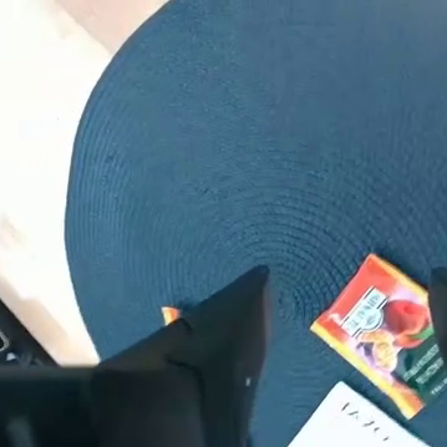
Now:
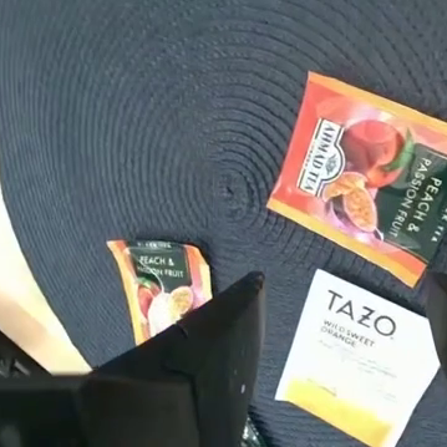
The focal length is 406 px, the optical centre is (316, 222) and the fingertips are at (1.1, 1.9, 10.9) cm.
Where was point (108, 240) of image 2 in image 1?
[163, 306]
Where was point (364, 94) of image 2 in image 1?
[409, 280]
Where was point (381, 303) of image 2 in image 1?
[383, 419]
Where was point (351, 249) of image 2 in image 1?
[369, 378]
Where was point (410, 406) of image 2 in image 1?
out of view
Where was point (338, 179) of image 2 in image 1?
[373, 332]
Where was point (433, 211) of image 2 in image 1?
[438, 375]
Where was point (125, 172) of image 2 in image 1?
[189, 255]
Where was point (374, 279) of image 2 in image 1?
[381, 401]
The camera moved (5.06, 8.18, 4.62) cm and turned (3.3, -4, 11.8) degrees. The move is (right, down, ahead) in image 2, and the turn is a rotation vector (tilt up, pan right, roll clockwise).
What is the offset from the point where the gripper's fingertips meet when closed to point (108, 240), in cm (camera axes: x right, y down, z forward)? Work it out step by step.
Same point in image 1: (163, 306)
Lens distortion: small
Corrected for the turn = (163, 306) rotated by (-3.3, 4, -11.8) degrees = (215, 355)
Shift in y = 355 - 240 = 115 px
Pixels from centre = 355 - 222 = 133 px
Depth = (focal length * move down - pixels from centre * move ahead) / shift = (406 * 8.18 - 133 * 4.62) / 115 = (3321.08 - 614.46) / 115 = 2706.62 / 115 = 23.5 cm
Right of the camera = (x - centre x) * depth / focal length = (108 - 316) * 23.5 / 406 = -12.0 cm
Down from the camera = (y - centre y) * depth / focal length = (240 - 222) * 23.5 / 406 = 1.0 cm
From the fingertips = (right, down, depth) - fingertips = (-12.0, 1.0, 23.5) - (1.1, 1.9, 10.9) = (-13.1, -0.9, 12.6) cm
Is that point where the fingertips would close? no
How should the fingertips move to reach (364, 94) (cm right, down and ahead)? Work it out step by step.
Same point in image 1: (409, 280)
Lens distortion: small
Corrected for the turn = (409, 280) rotated by (-3.3, 4, -11.8) degrees = (453, 281)
Shift in y = 281 - 94 = 187 px
Pixels from centre = 281 - 222 = 59 px
Depth = (focal length * move down - pixels from centre * move ahead) / shift = (406 * 8.18 - 59 * 4.62) / 187 = (3321.08 - 272.58) / 187 = 3048.5 / 187 = 16.3 cm
Right of the camera = (x - centre x) * depth / focal length = (364 - 316) * 16.3 / 406 = 1.9 cm
Down from the camera = (y - centre y) * depth / focal length = (94 - 222) * 16.3 / 406 = -5.1 cm
From the fingertips = (right, down, depth) - fingertips = (1.9, -5.1, 16.3) - (1.1, 1.9, 10.9) = (0.8, -7.0, 5.4) cm
Is that point where the fingertips would close? no
